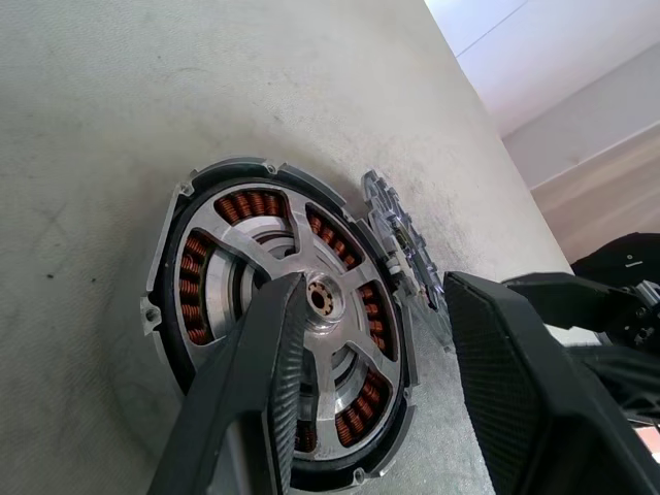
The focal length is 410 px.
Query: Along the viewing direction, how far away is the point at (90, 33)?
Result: About 13.2 centimeters.
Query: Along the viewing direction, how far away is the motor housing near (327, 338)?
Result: About 12.6 centimeters.
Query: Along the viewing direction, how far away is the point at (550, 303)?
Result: About 17.9 centimeters.
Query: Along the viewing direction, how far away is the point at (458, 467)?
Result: About 18.2 centimeters.
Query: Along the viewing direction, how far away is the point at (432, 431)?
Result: About 17.9 centimeters.
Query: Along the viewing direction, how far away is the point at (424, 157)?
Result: About 32.1 centimeters.
